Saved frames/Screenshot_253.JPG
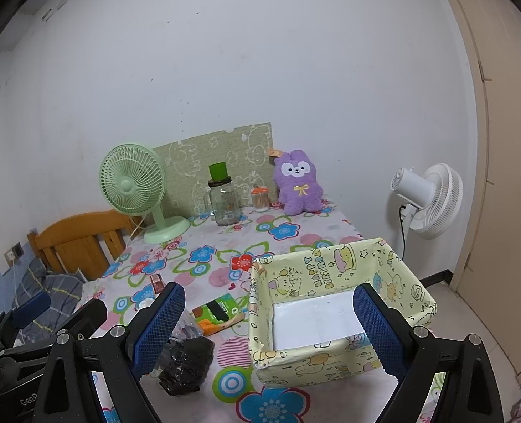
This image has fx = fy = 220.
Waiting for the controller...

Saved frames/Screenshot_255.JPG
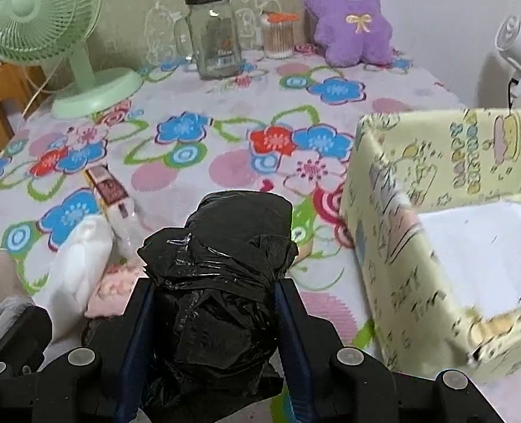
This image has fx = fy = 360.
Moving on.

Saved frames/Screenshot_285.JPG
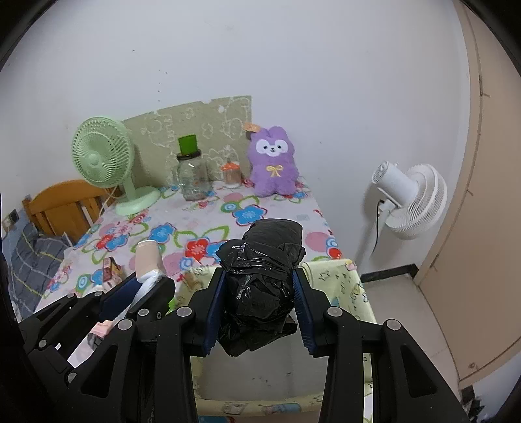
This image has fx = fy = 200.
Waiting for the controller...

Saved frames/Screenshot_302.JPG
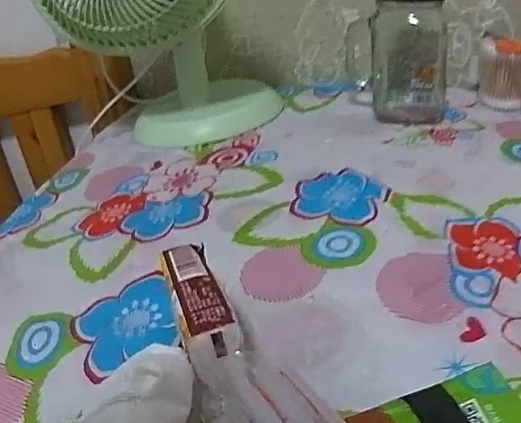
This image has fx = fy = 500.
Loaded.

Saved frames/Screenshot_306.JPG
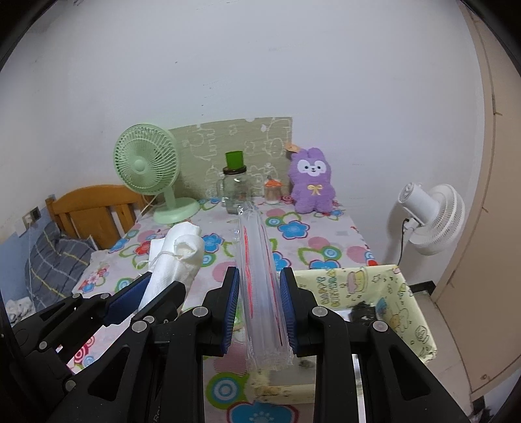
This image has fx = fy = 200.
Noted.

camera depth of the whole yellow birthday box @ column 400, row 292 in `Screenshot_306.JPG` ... 8 in
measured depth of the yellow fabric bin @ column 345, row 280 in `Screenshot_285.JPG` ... 8 in
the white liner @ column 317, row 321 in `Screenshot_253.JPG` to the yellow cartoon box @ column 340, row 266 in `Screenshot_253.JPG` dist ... 3 in
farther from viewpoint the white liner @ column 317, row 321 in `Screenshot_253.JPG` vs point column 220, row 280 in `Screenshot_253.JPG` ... Point column 220, row 280 in `Screenshot_253.JPG`
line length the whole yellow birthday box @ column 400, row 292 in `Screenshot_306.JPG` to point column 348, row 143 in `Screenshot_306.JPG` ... 22 in
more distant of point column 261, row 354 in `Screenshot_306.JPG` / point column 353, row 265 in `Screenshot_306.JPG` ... Point column 353, row 265 in `Screenshot_306.JPG`
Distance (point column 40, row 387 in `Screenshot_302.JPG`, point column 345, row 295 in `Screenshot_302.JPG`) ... 7 in
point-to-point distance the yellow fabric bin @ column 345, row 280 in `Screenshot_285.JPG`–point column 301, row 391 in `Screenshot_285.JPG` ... 6 in
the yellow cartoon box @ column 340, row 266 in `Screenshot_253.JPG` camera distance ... 12 in
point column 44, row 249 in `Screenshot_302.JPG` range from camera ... 15 in
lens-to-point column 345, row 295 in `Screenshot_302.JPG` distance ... 11 in
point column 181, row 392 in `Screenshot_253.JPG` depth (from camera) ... 7 in
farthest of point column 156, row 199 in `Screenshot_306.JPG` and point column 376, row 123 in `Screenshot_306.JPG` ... Point column 156, row 199 in `Screenshot_306.JPG`
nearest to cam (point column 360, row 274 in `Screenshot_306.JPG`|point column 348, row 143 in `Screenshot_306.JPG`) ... Point column 360, row 274 in `Screenshot_306.JPG`
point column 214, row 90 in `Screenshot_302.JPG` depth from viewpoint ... 23 in
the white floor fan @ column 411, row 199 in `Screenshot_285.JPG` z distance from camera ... 20 in
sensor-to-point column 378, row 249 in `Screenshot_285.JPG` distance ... 37 in
